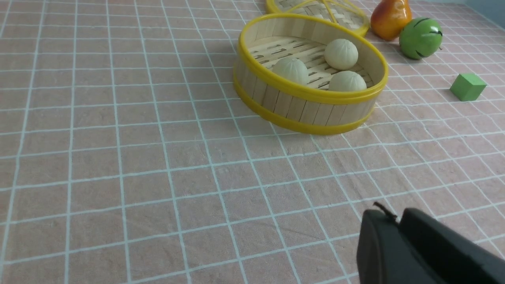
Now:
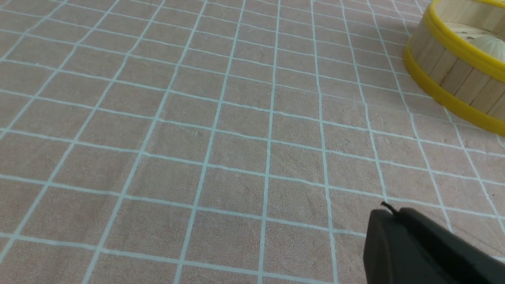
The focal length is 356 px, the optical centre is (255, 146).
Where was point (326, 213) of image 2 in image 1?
[181, 258]
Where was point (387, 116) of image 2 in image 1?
[224, 146]
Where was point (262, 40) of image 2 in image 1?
[101, 99]
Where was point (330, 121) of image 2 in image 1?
[177, 167]
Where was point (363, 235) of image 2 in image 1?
[213, 264]
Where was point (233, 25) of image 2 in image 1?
[68, 89]
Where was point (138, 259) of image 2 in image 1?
out of view
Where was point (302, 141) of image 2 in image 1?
[153, 196]
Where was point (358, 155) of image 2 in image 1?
[203, 193]
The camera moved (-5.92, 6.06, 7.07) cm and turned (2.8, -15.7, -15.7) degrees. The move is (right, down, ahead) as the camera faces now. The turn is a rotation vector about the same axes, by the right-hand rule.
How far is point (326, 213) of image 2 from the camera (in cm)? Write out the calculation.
Same point in image 1: (181, 258)
Lens distortion: small
With the camera's turn undone = (181, 258) rotated by (-2.8, 15.7, 15.7) degrees = (249, 263)
Shift in x = 249 - 326 = -77 px
Pixels from centre = 249 - 255 = -6 px
Depth = (focal length · move right - pixels from centre · move ahead) / shift = (356 · (-5.92) - (-6) · 7.07) / (-77) = (-2107.52 - (-42.42)) / (-77) = -2065.1 / (-77) = 26.8 cm
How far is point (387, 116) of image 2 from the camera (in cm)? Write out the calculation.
Same point in image 1: (224, 146)
Lens distortion: small
With the camera's turn undone = (224, 146) rotated by (-2.8, 15.7, 15.7) degrees = (320, 168)
Shift in x = 320 - 387 = -67 px
Pixels from centre = 320 - 255 = 65 px
Depth = (focal length · move right - pixels from centre · move ahead) / shift = (356 · (-5.92) - 65 · 7.07) / (-67) = (-2107.52 - 459.55) / (-67) = -2567.07 / (-67) = 38.3 cm
